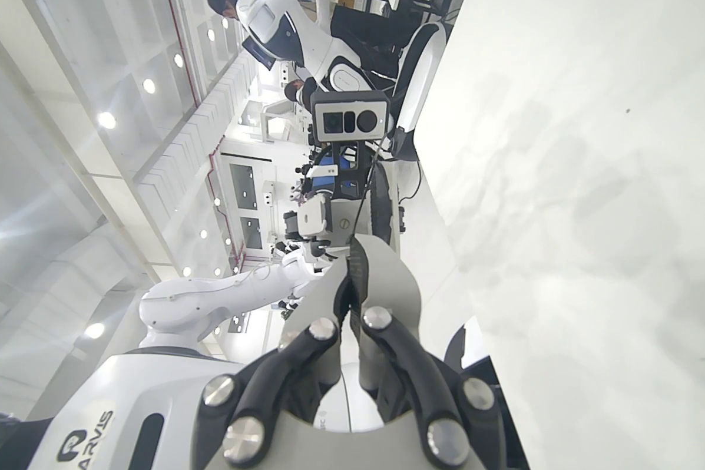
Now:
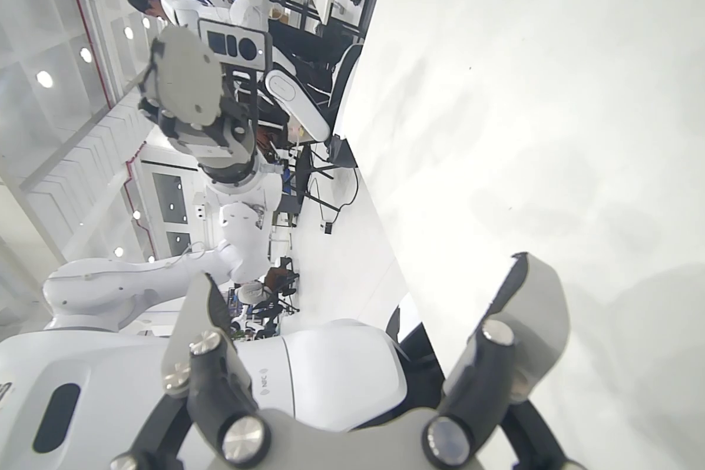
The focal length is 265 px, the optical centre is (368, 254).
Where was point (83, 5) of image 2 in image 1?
[172, 10]
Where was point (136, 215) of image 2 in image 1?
[217, 202]
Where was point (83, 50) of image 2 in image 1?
[176, 56]
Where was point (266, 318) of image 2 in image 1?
hidden
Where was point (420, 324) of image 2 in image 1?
[487, 357]
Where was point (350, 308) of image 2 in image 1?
hidden
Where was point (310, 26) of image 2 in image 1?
[376, 7]
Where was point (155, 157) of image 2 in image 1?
[231, 149]
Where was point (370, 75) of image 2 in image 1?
[451, 86]
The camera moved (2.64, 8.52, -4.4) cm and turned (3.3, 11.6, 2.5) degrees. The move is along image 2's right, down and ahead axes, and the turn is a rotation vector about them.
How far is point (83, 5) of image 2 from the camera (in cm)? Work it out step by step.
In image 1: (172, 10)
Lens distortion: too large to triangulate
Depth ≈ 320.1 cm
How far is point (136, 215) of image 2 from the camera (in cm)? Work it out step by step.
In image 1: (217, 202)
Lens distortion: small
Without the rotation = (217, 202) rotated by (-3.3, -11.6, -2.5) degrees = (135, 220)
Shift in y = 220 - 215 = 5 px, too small to triangulate
Depth ≈ 428.3 cm
